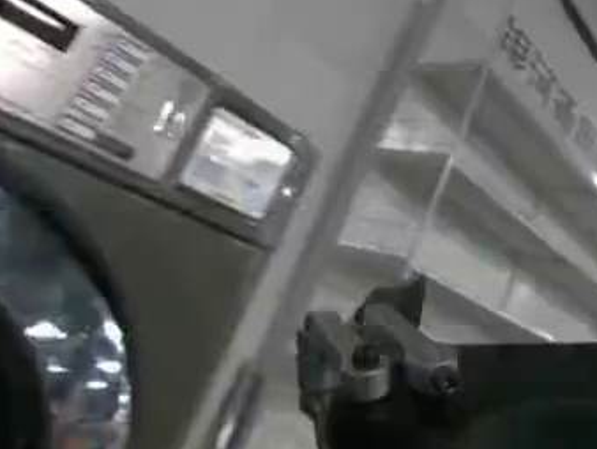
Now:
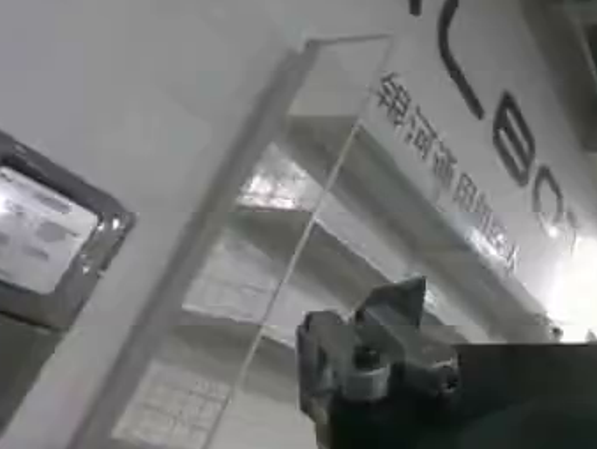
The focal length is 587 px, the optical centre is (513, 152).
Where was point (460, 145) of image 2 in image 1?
[579, 88]
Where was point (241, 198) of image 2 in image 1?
[381, 142]
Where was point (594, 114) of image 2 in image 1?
out of view
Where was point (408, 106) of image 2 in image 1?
[529, 51]
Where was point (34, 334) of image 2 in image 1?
[252, 254]
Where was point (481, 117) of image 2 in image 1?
out of view
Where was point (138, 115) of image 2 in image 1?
[290, 68]
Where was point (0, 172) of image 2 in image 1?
[218, 112]
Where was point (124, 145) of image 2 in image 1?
[281, 96]
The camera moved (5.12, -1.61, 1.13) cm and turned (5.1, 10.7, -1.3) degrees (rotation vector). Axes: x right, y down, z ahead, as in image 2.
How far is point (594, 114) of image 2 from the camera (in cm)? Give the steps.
Same point in image 1: out of view, so can't triangulate
Depth by eye ≈ 450.6 cm
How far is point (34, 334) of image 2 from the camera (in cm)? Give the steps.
Same point in image 1: (252, 254)
Lens distortion: too large to triangulate
Depth by eye ≈ 52.2 cm
